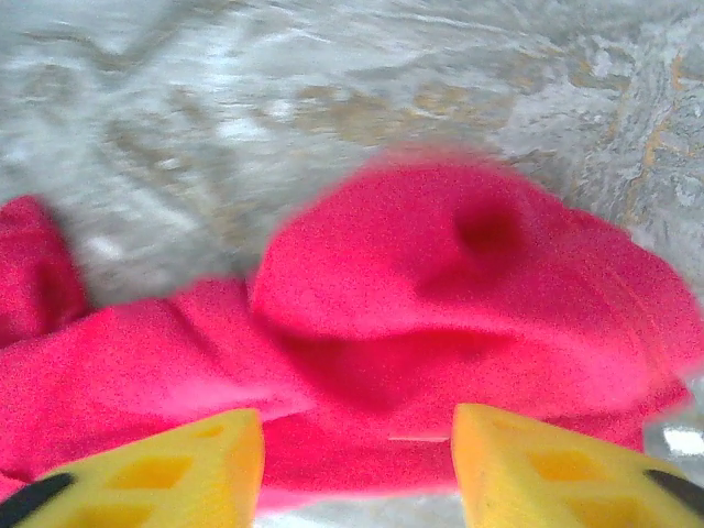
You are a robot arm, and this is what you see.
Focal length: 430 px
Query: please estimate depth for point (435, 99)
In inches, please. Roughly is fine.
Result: Approx. 9 inches.
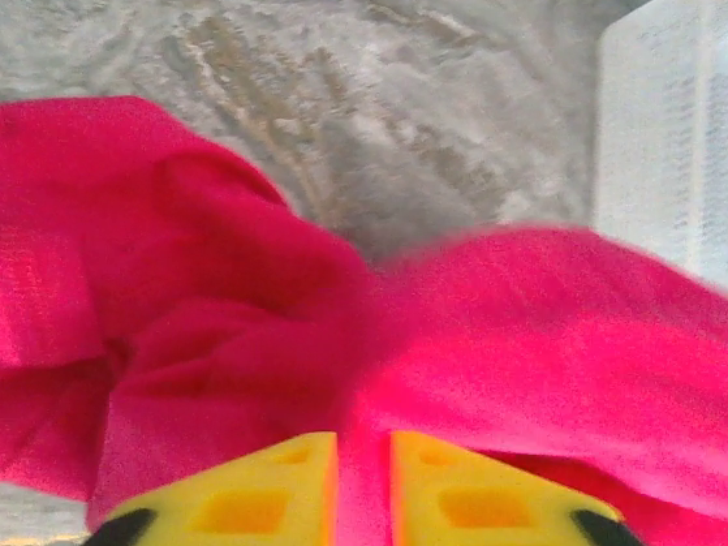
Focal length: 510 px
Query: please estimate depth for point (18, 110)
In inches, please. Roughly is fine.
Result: Approx. 7 inches.
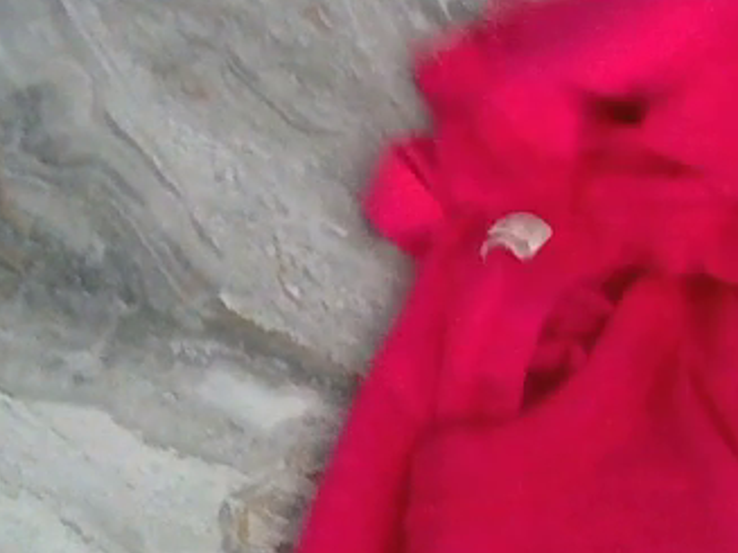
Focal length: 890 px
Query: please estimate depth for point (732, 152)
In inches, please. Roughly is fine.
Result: Approx. 12 inches.
